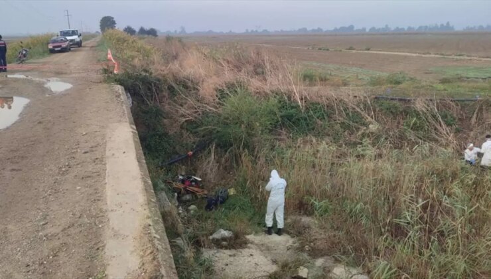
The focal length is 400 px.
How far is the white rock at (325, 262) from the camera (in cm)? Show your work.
Edges: (314, 263), (334, 260)
Actual size ≈ 33.7 cm
Size in the image = √((334 − 314)² + (263 − 260)²) = 20 px
Distance = focal length × actual size / size in the image = 400 × 33.7 / 20 = 674.0 cm
